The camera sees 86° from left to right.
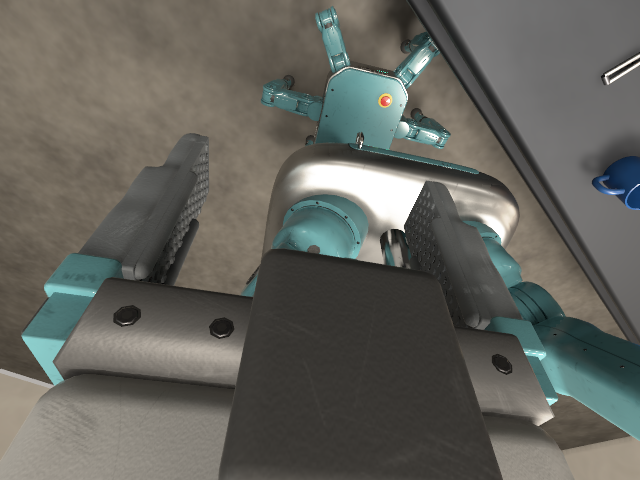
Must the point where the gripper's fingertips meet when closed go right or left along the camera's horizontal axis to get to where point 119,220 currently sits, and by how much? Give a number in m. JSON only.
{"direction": "left", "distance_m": 0.054}

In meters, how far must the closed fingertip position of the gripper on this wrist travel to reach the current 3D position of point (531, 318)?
0.516

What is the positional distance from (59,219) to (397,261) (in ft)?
6.638

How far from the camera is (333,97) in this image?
1.156 metres

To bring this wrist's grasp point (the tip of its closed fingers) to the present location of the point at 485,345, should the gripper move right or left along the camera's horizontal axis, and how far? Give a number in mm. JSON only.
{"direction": "right", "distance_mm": 40}

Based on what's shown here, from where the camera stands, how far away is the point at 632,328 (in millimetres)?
1048

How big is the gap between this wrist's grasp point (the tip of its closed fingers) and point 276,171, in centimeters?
154.5

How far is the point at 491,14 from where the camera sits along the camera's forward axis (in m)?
0.502

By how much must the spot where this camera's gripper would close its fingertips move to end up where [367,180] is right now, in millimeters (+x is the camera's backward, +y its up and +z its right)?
(-433, 78, 84)

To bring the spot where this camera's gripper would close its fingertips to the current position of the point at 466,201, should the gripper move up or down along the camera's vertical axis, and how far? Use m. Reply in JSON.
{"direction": "up", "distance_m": 0.044}

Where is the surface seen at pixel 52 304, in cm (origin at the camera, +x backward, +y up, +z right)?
(-7.4, -1.4, -5.8)

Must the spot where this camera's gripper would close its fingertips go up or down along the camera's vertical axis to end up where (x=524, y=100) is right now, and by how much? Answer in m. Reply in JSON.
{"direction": "up", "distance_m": 0.214}

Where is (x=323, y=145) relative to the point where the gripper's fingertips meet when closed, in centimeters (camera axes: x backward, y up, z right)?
(-44.7, 14.2, 0.8)

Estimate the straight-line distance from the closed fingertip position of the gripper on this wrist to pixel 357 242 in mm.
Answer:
457

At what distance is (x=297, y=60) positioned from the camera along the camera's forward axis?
1324 mm

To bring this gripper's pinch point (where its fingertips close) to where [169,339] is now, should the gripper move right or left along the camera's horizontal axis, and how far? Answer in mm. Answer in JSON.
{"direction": "left", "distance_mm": 26}

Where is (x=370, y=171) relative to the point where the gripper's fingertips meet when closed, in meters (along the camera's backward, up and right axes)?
(-0.426, 0.092, 0.088)

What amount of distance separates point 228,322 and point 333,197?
537mm

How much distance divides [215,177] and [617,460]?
5.397 metres

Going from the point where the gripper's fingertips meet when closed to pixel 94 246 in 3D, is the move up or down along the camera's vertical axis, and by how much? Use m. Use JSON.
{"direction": "down", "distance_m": 0.027}
